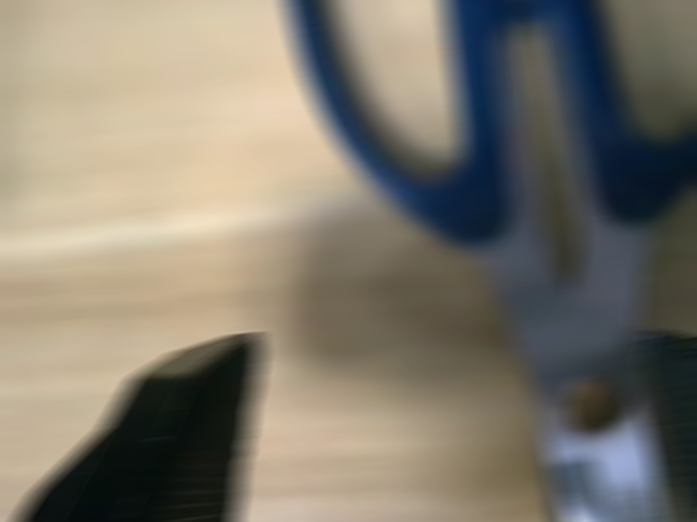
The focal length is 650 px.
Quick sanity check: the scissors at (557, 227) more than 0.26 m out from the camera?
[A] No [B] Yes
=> A
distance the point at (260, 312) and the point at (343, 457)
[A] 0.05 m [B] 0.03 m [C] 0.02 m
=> B
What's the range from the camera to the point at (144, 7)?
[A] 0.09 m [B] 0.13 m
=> B
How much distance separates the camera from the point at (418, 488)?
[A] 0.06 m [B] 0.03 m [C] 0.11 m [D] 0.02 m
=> C
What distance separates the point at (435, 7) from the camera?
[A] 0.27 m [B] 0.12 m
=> B
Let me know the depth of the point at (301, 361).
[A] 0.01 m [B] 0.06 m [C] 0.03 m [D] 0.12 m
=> D
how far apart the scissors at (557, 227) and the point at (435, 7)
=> 0.05 m
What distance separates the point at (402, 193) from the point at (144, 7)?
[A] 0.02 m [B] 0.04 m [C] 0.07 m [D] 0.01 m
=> C
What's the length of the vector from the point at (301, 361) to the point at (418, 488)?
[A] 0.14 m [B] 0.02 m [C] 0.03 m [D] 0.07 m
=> C
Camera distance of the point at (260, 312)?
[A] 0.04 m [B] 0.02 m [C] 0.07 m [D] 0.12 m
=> D
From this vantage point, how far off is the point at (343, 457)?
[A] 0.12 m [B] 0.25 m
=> A
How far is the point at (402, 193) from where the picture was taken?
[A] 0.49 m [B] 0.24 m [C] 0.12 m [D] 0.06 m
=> C
